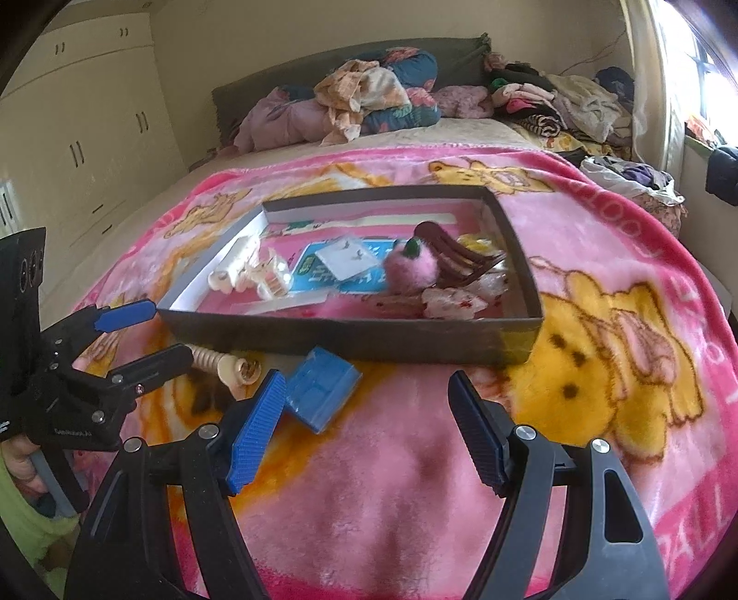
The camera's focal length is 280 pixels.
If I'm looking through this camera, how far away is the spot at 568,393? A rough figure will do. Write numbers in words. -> Fourteen centimetres
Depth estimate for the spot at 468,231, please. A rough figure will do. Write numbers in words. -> Twenty-nine centimetres
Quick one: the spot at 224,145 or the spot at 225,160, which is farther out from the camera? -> The spot at 224,145
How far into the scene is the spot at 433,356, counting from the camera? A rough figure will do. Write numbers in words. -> Seventeen centimetres
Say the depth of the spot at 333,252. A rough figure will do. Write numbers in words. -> Twenty-seven centimetres
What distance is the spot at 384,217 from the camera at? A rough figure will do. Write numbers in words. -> Thirty-three centimetres
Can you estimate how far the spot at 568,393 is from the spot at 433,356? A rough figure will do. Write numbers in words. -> Nine centimetres
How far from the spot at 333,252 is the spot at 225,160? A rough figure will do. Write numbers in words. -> One hundred fifty-nine centimetres
